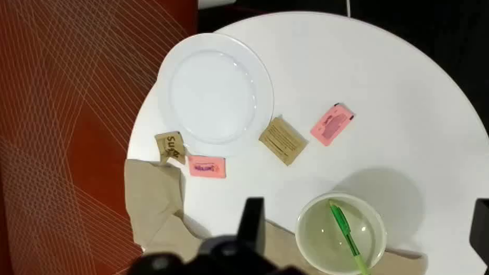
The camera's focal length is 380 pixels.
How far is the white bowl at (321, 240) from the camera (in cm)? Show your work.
Real size ≈ 13.5 cm
Edge pixels: (296, 225), (386, 243)
Size in the image = √((386 - 296)² + (243 - 225)²) = 92 px
Depth = focal length · real size / size in the image = 380 · 13.5 / 92 = 55.8 cm
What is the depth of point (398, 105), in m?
0.545
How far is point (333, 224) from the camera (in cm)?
60.8
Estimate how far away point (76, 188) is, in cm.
87.3
